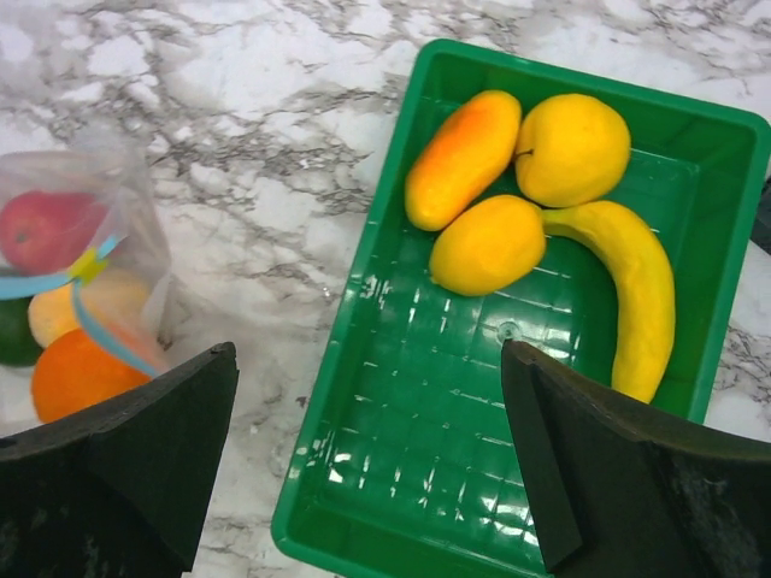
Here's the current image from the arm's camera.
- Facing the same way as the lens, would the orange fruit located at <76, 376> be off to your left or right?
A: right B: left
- B
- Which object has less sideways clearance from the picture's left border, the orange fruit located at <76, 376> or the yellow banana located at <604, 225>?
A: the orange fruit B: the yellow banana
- A
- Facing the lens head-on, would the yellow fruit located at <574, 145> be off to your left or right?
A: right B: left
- B
